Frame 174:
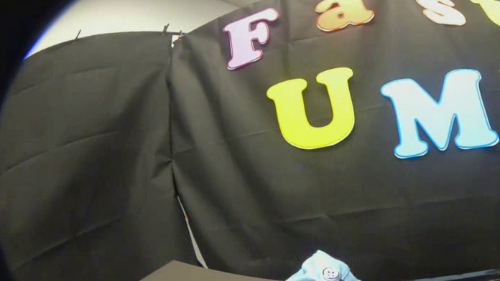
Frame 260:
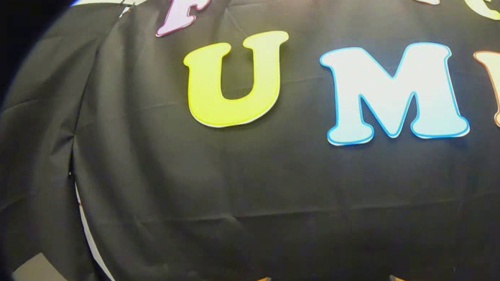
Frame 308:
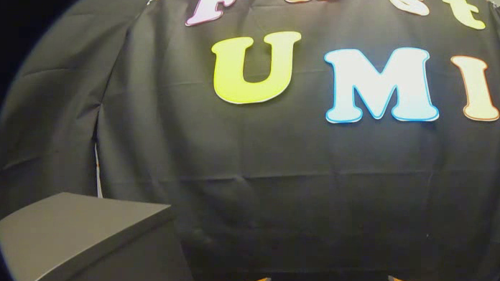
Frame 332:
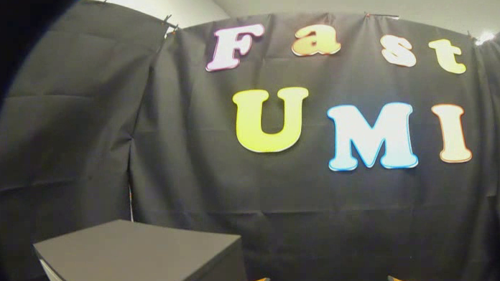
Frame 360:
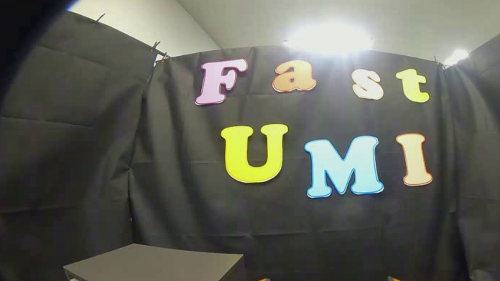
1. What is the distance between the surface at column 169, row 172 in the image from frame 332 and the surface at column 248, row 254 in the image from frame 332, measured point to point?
As the crow flies, the surface at column 169, row 172 in the image from frame 332 to the surface at column 248, row 254 in the image from frame 332 is 0.526 meters.
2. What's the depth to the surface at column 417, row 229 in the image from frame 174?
From where the picture was taken, the surface at column 417, row 229 in the image from frame 174 is about 0.573 meters away.
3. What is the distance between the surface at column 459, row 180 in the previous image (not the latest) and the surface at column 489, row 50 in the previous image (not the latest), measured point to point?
The distance separating the surface at column 459, row 180 in the previous image (not the latest) and the surface at column 489, row 50 in the previous image (not the latest) is roughly 0.917 meters.
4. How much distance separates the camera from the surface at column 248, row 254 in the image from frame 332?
The camera is separated from the surface at column 248, row 254 in the image from frame 332 by 0.877 meters.
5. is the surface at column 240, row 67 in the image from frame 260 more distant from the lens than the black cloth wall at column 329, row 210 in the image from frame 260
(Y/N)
Y
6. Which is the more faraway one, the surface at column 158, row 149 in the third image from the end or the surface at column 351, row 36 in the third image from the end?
Measured from the camera, the farther of the surface at column 158, row 149 in the third image from the end and the surface at column 351, row 36 in the third image from the end is the surface at column 158, row 149 in the third image from the end.
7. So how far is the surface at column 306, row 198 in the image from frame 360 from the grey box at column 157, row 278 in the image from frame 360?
The straight-line distance between the surface at column 306, row 198 in the image from frame 360 and the grey box at column 157, row 278 in the image from frame 360 is 0.790 meters.
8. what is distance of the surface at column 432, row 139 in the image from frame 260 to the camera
The camera is separated from the surface at column 432, row 139 in the image from frame 260 by 0.434 meters.
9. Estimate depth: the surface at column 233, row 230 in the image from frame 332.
The range from the camera to the surface at column 233, row 230 in the image from frame 332 is 0.915 meters.
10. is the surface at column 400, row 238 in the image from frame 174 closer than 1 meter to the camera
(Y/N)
Y
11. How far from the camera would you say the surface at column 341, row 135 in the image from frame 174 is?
From where the picture was taken, the surface at column 341, row 135 in the image from frame 174 is about 0.769 meters away.
